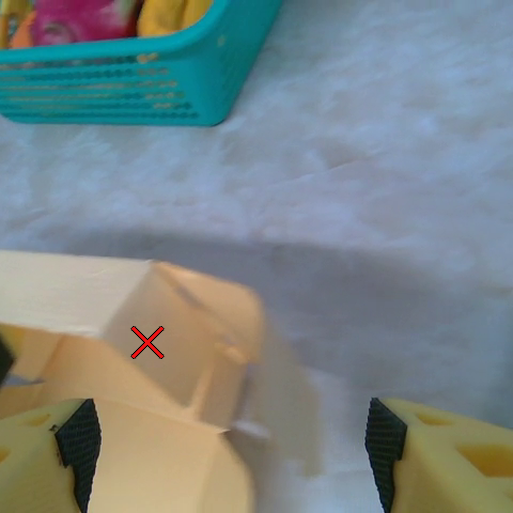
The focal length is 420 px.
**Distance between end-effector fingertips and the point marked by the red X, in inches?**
Approx. 2.7 inches.

